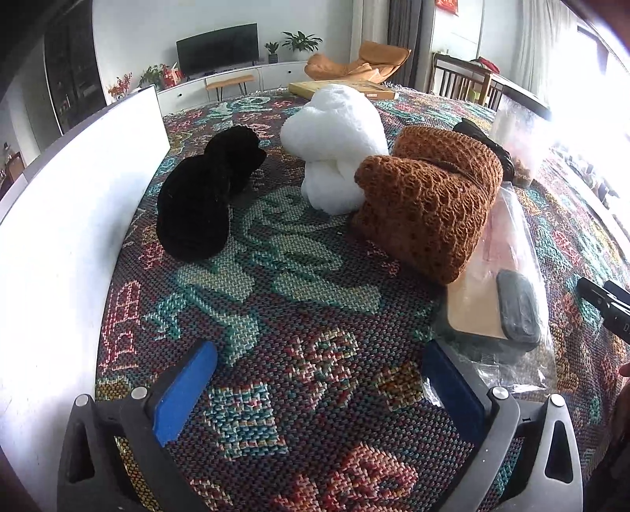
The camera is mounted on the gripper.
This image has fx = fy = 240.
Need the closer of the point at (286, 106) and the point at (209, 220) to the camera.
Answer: point at (209, 220)
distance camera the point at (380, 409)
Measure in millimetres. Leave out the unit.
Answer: 94
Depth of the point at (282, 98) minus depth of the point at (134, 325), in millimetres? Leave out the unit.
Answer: 259
